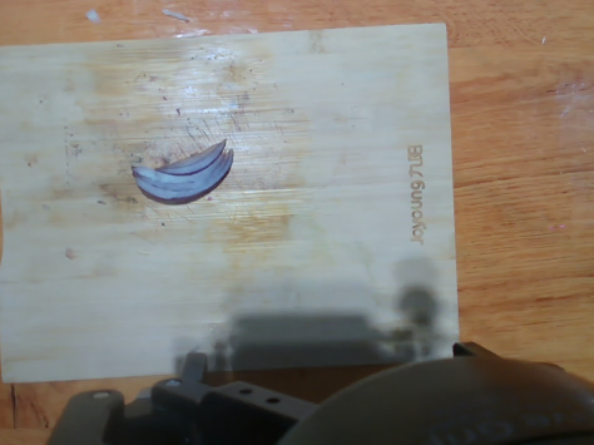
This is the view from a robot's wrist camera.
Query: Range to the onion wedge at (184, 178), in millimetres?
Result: 402 millimetres
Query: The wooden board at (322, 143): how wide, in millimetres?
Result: 324 millimetres
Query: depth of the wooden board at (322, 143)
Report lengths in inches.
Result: 16.0 inches
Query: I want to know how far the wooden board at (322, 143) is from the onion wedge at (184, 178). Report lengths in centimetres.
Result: 10.2 centimetres
